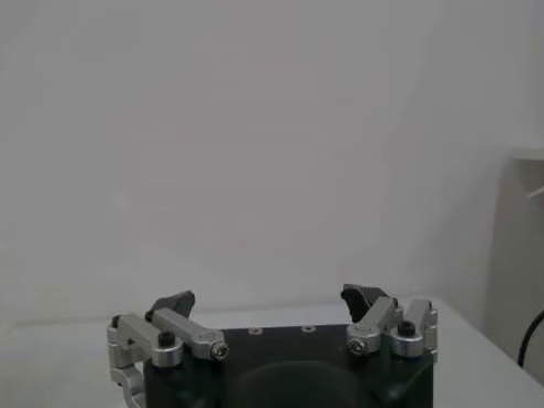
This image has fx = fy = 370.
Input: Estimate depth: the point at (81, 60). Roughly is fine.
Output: 50 centimetres
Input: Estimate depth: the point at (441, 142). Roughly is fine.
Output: 53 centimetres
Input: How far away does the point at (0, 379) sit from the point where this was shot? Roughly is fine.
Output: 42 centimetres
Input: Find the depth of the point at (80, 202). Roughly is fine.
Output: 54 centimetres
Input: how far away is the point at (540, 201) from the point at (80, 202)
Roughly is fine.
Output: 66 centimetres
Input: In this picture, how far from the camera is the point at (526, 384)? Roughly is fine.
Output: 36 centimetres
